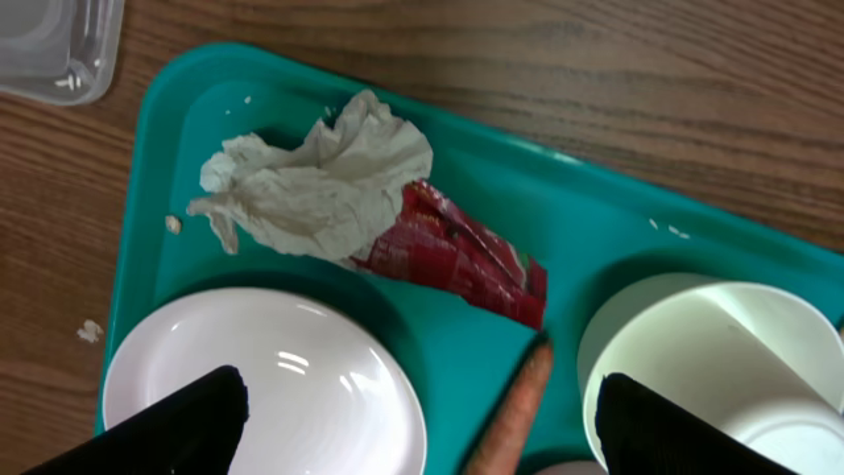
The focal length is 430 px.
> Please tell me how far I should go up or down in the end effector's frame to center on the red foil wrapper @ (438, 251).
You'd move 2.7 cm down.
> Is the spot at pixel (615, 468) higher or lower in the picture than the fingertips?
The spot at pixel (615, 468) is lower in the picture.
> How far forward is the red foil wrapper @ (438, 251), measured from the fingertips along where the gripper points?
11.8 cm ahead.
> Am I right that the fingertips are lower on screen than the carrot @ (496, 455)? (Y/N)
N.
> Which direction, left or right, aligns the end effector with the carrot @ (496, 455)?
Hmm, right.
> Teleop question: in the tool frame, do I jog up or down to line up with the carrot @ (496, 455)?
It's down in the gripper's frame.
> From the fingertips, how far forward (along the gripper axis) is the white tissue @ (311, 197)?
It's 10.0 cm.
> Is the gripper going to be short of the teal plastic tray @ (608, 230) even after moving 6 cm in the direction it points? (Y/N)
Y
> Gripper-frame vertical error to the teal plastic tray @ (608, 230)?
You'd move 2.3 cm down.
